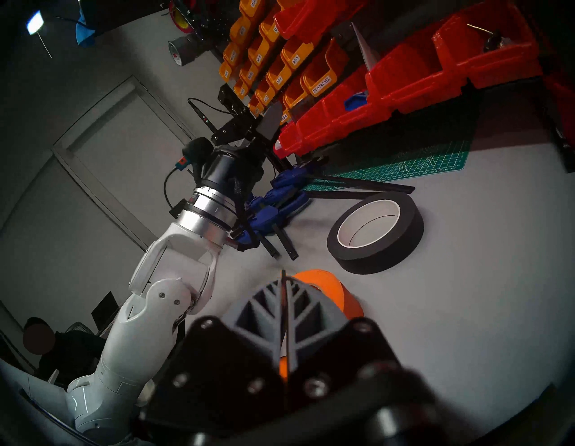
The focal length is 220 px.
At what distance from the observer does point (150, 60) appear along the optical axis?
1.590 metres

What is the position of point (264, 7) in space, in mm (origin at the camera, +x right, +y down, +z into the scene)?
(-43, -467, 400)

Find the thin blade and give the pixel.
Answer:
(283, 299)

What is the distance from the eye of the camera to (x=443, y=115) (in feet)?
1.216

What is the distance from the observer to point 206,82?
1.516 meters

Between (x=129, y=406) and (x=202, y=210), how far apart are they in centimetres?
31.7

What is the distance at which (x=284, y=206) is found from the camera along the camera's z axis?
506mm

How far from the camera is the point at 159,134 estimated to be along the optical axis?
204.5cm

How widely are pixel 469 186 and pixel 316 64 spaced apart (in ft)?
1.400

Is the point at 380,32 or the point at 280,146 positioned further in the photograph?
the point at 280,146

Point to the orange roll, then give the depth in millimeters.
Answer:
[332, 286], 191 millimeters

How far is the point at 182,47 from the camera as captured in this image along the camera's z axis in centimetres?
59.0

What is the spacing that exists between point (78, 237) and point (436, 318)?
8.835 feet

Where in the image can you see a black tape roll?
(377,233)

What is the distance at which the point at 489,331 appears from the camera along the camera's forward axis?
11.1cm

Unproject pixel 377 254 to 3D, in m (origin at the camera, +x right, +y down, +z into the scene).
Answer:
(0.091, 0.032, 0.207)

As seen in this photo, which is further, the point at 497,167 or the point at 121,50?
the point at 121,50

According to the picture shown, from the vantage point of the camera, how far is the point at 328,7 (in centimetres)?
24.4

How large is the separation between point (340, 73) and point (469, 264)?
41.4 cm
